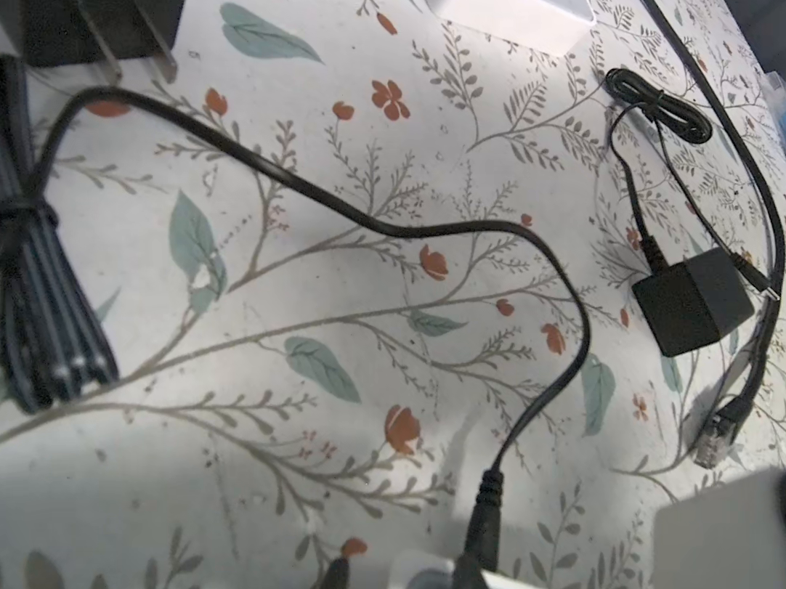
will need to grip the black adaptor at (694, 300), how wide is it -> 0.034 metres
How far into the scene is the black adaptor at (694, 300), counting from the camera? -> 0.206 metres
